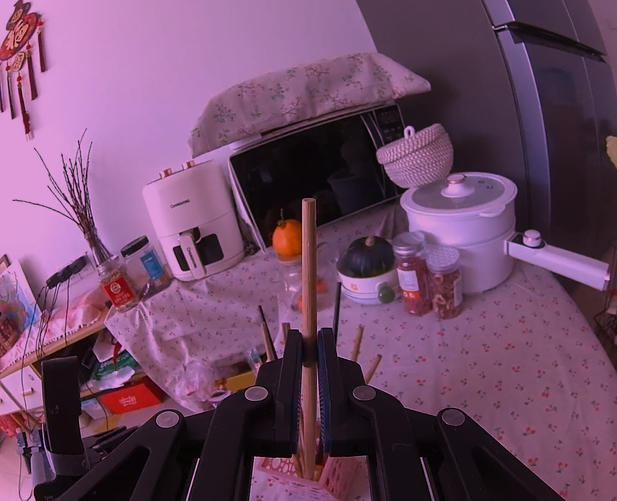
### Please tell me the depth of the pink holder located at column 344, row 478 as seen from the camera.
Somewhere near 25.5 cm.

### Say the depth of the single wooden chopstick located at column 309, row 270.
I'd estimate 13.2 cm.

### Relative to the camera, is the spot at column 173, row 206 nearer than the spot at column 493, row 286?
no

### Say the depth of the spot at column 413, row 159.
52.5 cm.

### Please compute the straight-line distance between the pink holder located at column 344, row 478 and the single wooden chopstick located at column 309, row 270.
I'd say 27.9 cm.

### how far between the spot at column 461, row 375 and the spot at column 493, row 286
~21.0 cm

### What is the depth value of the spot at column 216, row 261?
74.2 cm.

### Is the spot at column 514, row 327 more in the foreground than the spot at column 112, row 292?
yes

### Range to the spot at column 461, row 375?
36.1 cm, roughly.

